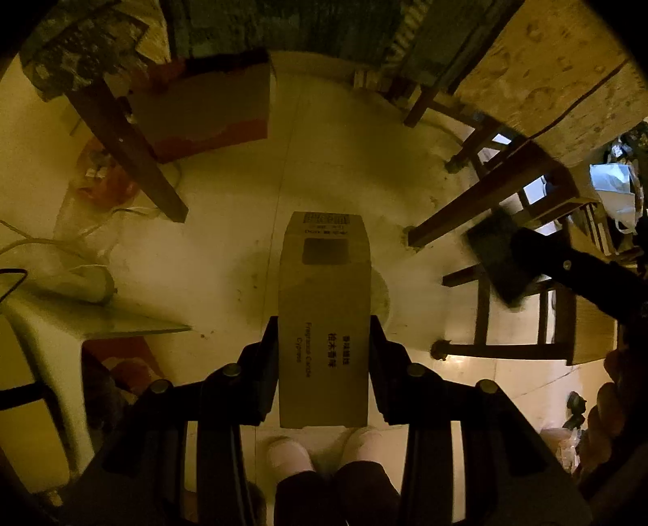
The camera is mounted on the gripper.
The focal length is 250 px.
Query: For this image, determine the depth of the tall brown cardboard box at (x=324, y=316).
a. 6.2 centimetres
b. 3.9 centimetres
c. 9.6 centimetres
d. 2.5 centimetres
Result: c
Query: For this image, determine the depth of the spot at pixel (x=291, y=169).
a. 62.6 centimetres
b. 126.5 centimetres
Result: a
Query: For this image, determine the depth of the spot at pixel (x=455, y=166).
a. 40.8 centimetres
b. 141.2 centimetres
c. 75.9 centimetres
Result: c
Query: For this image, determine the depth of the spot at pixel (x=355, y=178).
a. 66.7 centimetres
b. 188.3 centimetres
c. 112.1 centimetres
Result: a
